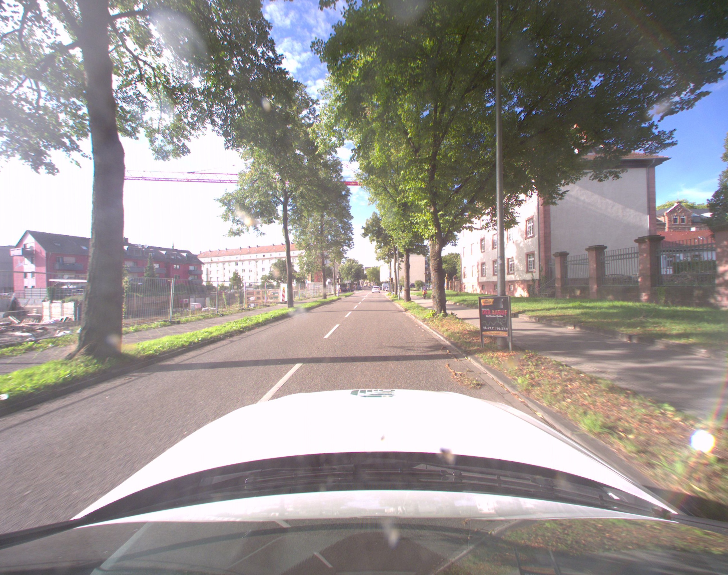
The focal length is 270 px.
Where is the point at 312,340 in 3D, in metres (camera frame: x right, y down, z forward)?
(-1.64, 1.57, 7.86)

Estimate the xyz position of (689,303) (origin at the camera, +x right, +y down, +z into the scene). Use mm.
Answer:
(15262, 827, 12964)

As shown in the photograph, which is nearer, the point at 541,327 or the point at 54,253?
the point at 541,327

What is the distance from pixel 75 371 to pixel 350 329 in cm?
671

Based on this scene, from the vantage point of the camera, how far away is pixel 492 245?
3437cm

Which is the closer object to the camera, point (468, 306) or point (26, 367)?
point (26, 367)

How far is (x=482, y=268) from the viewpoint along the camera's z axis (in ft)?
124

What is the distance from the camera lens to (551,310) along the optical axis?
11692 mm

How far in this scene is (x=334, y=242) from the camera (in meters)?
29.8

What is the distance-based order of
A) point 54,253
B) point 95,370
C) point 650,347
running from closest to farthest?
point 95,370 < point 650,347 < point 54,253

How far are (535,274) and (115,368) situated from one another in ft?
94.6

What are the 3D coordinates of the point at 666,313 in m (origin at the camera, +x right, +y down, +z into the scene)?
(10.23, 0.93, 9.35)

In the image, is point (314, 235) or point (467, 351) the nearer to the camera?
point (467, 351)

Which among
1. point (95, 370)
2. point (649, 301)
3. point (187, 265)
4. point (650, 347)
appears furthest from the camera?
point (187, 265)

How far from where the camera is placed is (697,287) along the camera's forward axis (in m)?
12.7

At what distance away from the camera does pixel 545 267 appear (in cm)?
2387

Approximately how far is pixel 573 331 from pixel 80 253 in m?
80.9

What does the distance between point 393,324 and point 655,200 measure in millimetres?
28270

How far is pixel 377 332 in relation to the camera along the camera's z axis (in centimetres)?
924

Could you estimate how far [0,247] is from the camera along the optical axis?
62964 millimetres

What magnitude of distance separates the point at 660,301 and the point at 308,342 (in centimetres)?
1823

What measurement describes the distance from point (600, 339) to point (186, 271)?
93.9 metres

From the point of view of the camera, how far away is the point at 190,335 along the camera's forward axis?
8.39 m
